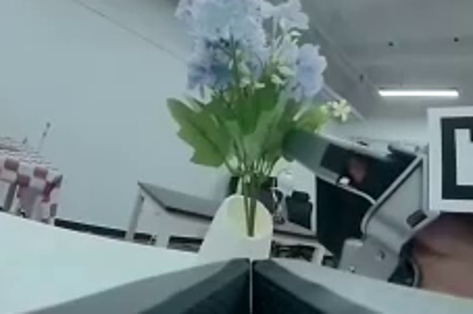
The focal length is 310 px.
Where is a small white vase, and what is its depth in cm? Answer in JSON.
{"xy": [236, 227], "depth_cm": 27.2}
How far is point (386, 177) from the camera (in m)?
0.194
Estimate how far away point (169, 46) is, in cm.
337.1
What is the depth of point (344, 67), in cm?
539.3
